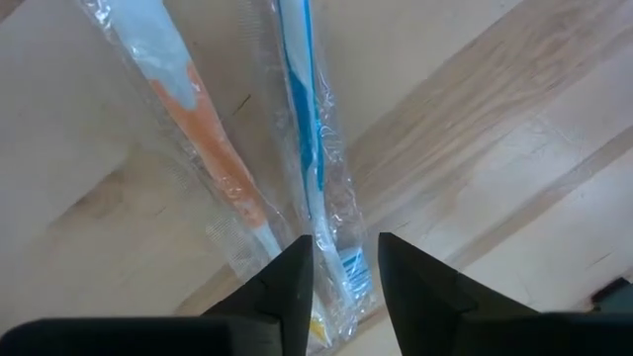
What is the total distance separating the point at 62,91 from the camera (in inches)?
3.50

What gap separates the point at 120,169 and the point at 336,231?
0.08 meters

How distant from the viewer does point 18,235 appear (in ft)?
0.34

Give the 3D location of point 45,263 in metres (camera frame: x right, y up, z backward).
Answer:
(-0.095, -0.029, -0.111)

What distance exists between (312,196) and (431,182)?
0.06 meters

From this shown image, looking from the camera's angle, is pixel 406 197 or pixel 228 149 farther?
pixel 406 197

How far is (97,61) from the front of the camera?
0.09m

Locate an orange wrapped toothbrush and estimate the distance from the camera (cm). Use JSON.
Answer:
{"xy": [203, 148], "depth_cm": 10.4}

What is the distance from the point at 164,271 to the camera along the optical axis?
0.409ft

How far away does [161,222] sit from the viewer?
11.5 centimetres

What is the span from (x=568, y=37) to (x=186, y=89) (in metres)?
0.14

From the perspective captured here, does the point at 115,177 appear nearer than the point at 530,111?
Yes

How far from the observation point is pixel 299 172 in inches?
4.67

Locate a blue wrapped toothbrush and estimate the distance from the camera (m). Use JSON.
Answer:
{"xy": [307, 148], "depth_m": 0.109}

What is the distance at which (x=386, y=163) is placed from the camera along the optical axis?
0.13m

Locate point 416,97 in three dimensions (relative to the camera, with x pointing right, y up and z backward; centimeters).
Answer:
(3.6, 3.1, -11.7)

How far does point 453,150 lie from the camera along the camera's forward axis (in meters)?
0.13

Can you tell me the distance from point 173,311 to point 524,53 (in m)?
0.17

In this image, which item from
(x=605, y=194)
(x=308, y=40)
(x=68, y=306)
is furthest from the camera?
(x=605, y=194)
